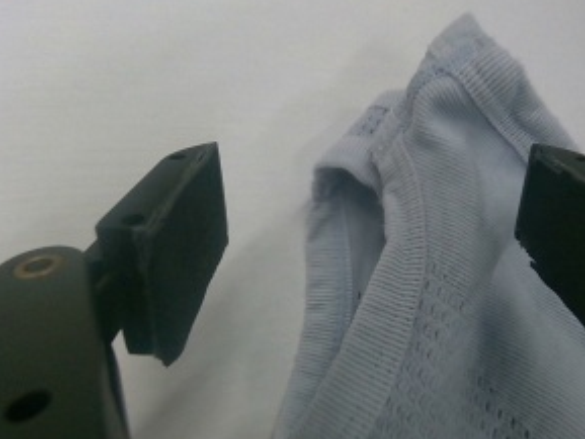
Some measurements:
From the viewpoint of this photo, the spot at (128, 11) is 17.3 centimeters away.
Between the spot at (171, 166) and the spot at (108, 183), the lens is nearest to the spot at (171, 166).
The camera depth at the spot at (138, 264) is 7.7 centimeters.
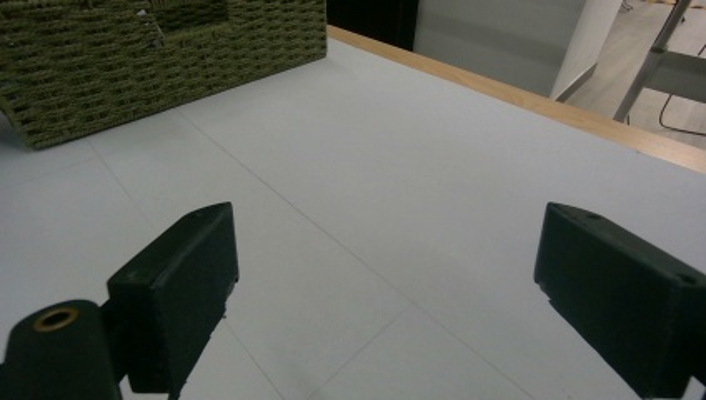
From the viewpoint of this photo, the spot at (555, 255) is 8.7 centimeters away.
Between the spot at (480, 217) and the spot at (620, 355), the lens is nearest to the spot at (620, 355).
The camera depth at the spot at (195, 244) is 7.6 centimeters.
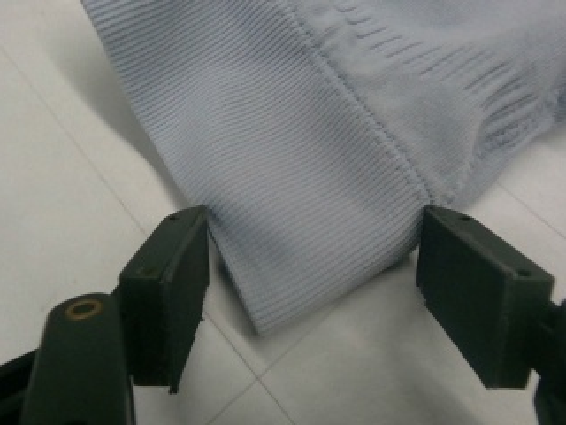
From the viewpoint of this photo, the spot at (321, 101) is 9.5 centimeters away.
Between the spot at (478, 190) and the spot at (520, 277), the lens is nearest to the spot at (520, 277).
The camera depth at the spot at (82, 59) is 14.0 centimeters.
